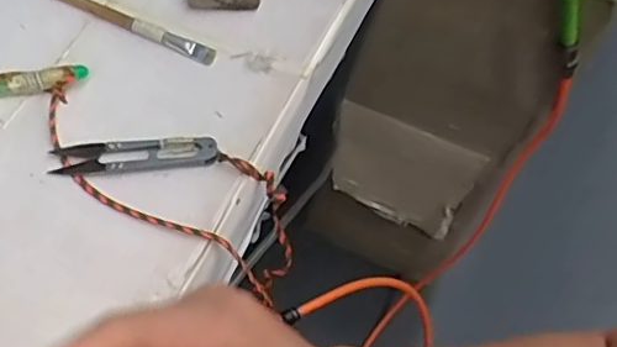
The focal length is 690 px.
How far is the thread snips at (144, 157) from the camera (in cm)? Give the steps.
Opposite edges: (60, 161), (220, 151)
True size ≈ 9.9 cm
Size in the image = sqrt((220 - 60)^2 + (161 - 151)^2) = 160 px
Depth = focal length * true size / size in the image = 690 * 9.9 / 160 = 42.7 cm
